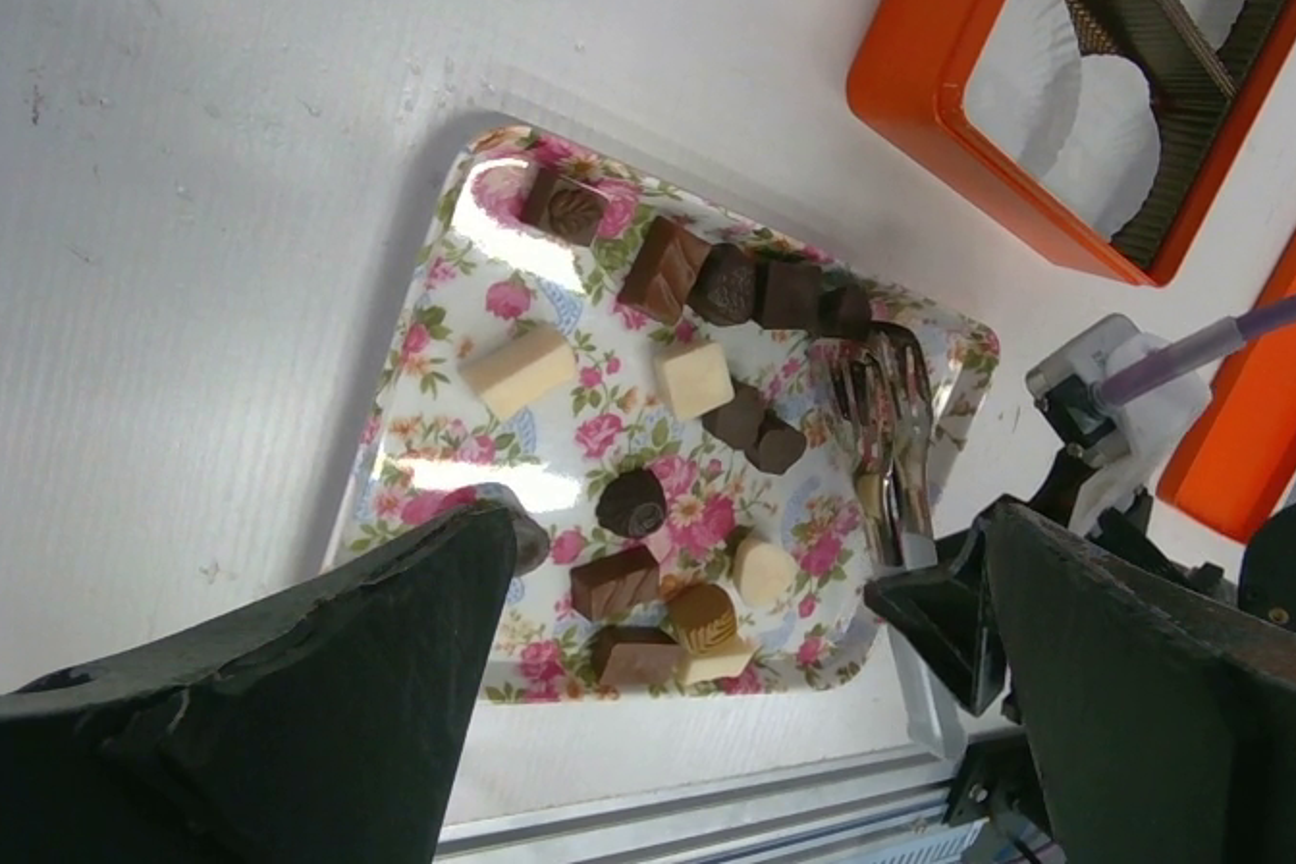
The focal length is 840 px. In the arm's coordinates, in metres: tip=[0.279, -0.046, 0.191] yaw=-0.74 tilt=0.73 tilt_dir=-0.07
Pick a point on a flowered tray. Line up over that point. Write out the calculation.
Flowered tray: pixel (502, 280)
Where the gripper would land: (444, 277)
Offset right in the image ≈ 0.019 m
Offset up in the image ≈ -0.004 m
Image right, in the arm's axes = (cos(yaw), sin(yaw)) = (cos(-0.74), sin(-0.74)) = (0.738, -0.674)
Image up, in the arm's axes = (-sin(yaw), cos(yaw)) = (0.674, 0.738)
Move = offset right * image right + offset up * image up = 0.019 * (0.738, -0.674) + (-0.004) * (0.674, 0.738) = (0.011, -0.016) m
Target = tip + move = (0.279, -0.046) + (0.011, -0.016) = (0.290, -0.062) m
Length of the move = sqrt(0.011^2 + (-0.016)^2) = 0.019 m
Lined up to begin with (within 0.02 m)? 0.019 < 0.02, so yes
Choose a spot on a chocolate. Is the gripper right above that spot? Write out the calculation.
Chocolate: pixel (662, 276)
Where the gripper would land: (444, 277)
Offset right in the image ≈ 0.075 m
Offset up in the image ≈ -0.009 m
Image right, in the arm's axes = (cos(yaw), sin(yaw)) = (cos(-0.74), sin(-0.74)) = (0.738, -0.674)
Image up, in the arm's axes = (-sin(yaw), cos(yaw)) = (0.674, 0.738)
Move = offset right * image right + offset up * image up = 0.075 * (0.738, -0.674) + (-0.009) * (0.674, 0.738) = (0.049, -0.057) m
Target = tip + move = (0.279, -0.046) + (0.049, -0.057) = (0.328, -0.103) m
Length of the move = sqrt(0.049^2 + (-0.057)^2) = 0.075 m
Lined up (within 0.02 m)? 0.075 >= 0.02, so no
